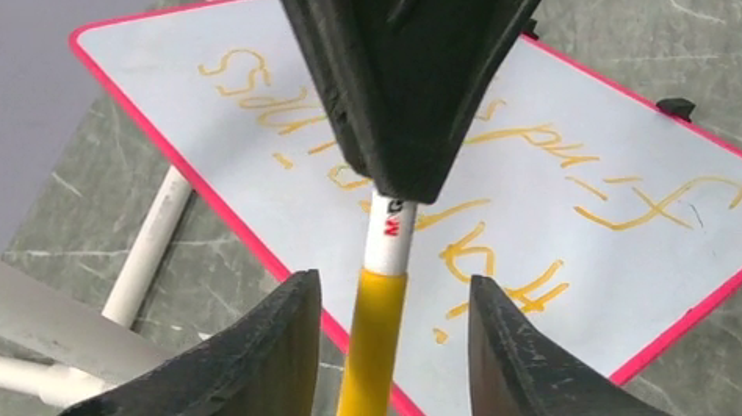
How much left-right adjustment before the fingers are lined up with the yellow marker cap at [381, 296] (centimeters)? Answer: left by 0.3
